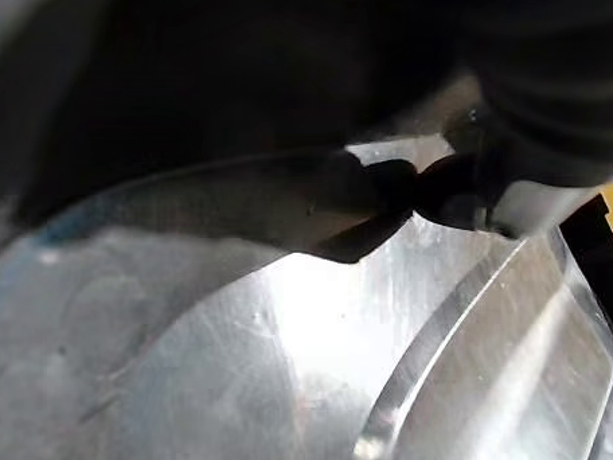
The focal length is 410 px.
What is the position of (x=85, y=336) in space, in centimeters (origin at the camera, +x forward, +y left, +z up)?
(6.9, 3.9, -1.9)

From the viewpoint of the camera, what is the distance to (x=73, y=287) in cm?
6.9

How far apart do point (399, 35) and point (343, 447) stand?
8.6cm

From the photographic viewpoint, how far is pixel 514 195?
0.255 feet

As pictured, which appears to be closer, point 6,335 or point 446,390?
point 6,335

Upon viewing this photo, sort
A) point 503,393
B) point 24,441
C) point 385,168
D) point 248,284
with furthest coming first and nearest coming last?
point 503,393 → point 385,168 → point 248,284 → point 24,441

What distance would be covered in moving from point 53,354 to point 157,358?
0.018 m

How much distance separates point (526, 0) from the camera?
0.145 ft

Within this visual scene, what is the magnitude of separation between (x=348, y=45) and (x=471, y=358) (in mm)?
95

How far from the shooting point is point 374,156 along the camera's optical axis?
10.4 cm

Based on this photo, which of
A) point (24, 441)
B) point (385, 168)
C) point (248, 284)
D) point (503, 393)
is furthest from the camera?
point (503, 393)

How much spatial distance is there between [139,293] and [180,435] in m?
0.027

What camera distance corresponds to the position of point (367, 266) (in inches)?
4.09

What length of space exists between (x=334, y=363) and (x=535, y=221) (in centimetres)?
5.1

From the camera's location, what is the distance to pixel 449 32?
0.054 metres

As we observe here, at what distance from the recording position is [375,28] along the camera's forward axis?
0.250 ft

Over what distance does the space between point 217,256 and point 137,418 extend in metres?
0.033

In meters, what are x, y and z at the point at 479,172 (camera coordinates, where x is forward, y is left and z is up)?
(0.082, -0.034, 0.011)

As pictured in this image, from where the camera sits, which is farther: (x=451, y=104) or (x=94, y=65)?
(x=451, y=104)

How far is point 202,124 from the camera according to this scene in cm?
8.0

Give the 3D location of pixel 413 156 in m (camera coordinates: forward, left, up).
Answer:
(0.108, -0.028, 0.019)

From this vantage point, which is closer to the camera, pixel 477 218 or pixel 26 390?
pixel 26 390

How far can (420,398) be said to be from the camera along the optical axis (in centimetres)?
10.7
